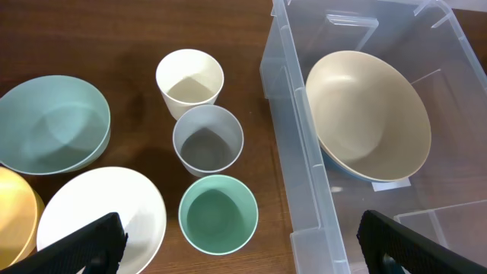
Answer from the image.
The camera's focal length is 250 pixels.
The white plate @ (110, 189) and the yellow bowl @ (20, 202): which one is farther from the gripper's fingertips? Return JSON.
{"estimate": "yellow bowl"}
Compared with the green cup @ (218, 211), is the yellow bowl @ (20, 202) on the right or the left in the picture? Return JSON.
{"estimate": "left"}
gripper goes 130 millimeters forward, fingertips short of the green cup @ (218, 211)? Return JSON.
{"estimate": true}
